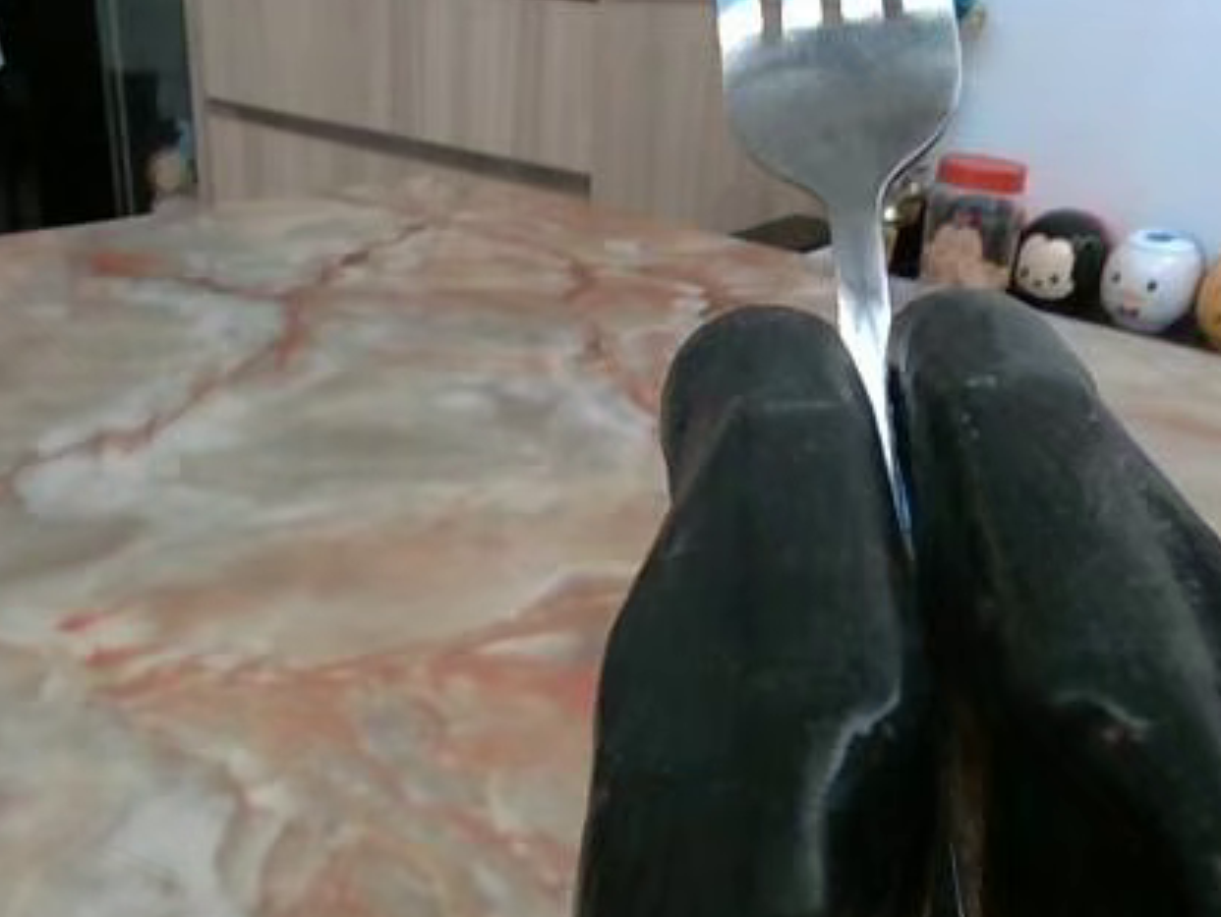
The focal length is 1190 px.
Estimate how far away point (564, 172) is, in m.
1.054
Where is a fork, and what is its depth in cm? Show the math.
Position in the image: (842, 101)
Edges: (725, 106), (960, 81)
Size in the image = sqrt((960 - 725)^2 + (106 - 81)^2) = 236 px
Real size ≈ 2.1 cm
Distance from the camera = focal length * real size / size in the image = 1190 * 2.1 / 236 = 10.6 cm
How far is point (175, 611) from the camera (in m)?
0.353
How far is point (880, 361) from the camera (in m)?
0.099
